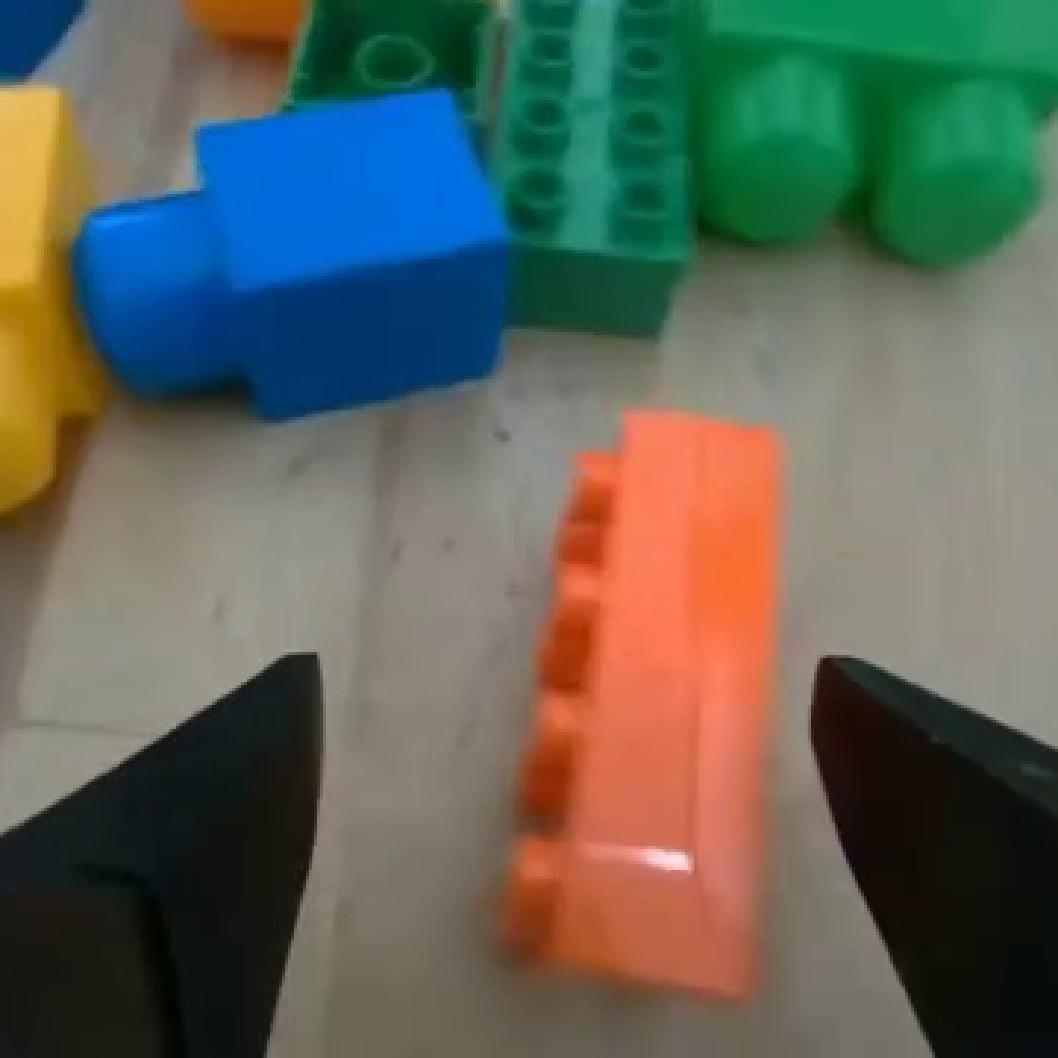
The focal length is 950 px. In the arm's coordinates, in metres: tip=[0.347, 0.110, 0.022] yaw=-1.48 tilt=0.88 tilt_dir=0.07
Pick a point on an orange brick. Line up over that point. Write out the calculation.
Orange brick: at (659, 706)
Going straight down, the gripper lands at: (579, 695)
Gap right in the image ~ 0.009 m
Gap up in the image ~ -0.002 m
Image right, in the arm's axes = (cos(yaw), sin(yaw)) = (cos(-1.48), sin(-1.48)) = (0.091, -0.996)
Image up, in the arm's axes = (-sin(yaw), cos(yaw)) = (0.996, 0.091)
Move = gap right * image right + gap up * image up = 0.009 * (0.091, -0.996) + (-0.002) * (0.996, 0.091) = (-0.001, -0.009) m
Goal = tip + move = (0.347, 0.110) + (-0.001, -0.009) = (0.346, 0.101) m
Length of the move = sqrt((-0.001)**2 + (-0.009)**2) = 0.009 m
Lined up before the move (within 0.02 m)? 0.009 < 0.02, so yes
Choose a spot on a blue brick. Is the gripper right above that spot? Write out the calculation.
Blue brick: at (324, 251)
Going straight down, the gripper lands at: (579, 695)
Gap right in the image ~ -0.033 m
Gap up in the image ~ 0.058 m
Image right, in the arm's axes = (cos(yaw), sin(yaw)) = (cos(-1.48), sin(-1.48)) = (0.091, -0.996)
Image up, in the arm's axes = (-sin(yaw), cos(yaw)) = (0.996, 0.091)
Move = gap right * image right + gap up * image up = -0.033 * (0.091, -0.996) + 0.058 * (0.996, 0.091) = (0.055, 0.038) m
Goal = tip + move = (0.347, 0.110) + (0.055, 0.038) = (0.402, 0.148) m
Length of the move = sqrt(0.055**2 + 0.038**2) = 0.067 m
Lined up (within 0.02 m)? 0.067 >= 0.02, so no
